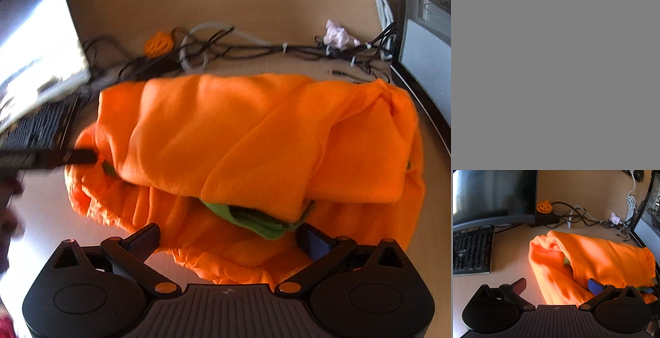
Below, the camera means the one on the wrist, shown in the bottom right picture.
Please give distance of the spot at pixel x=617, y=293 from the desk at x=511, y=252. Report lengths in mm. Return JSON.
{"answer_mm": 241}
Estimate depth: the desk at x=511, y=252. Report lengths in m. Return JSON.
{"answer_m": 0.233}
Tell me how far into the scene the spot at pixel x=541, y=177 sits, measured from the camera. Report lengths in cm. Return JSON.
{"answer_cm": 24.7}
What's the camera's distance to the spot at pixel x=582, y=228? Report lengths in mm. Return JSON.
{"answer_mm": 341}
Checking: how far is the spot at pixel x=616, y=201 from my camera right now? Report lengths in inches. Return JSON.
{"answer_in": 12.8}
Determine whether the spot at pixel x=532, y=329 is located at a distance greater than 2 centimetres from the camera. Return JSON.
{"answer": true}
